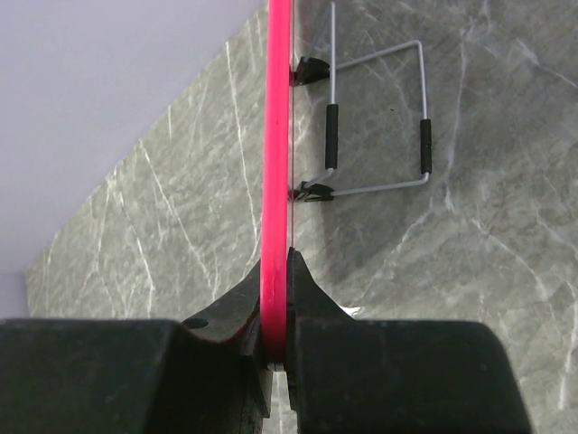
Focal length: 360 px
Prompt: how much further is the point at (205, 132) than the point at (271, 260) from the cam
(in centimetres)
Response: 45.3

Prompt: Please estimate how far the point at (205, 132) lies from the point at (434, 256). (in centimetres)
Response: 37.8

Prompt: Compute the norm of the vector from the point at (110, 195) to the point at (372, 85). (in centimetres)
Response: 53.9

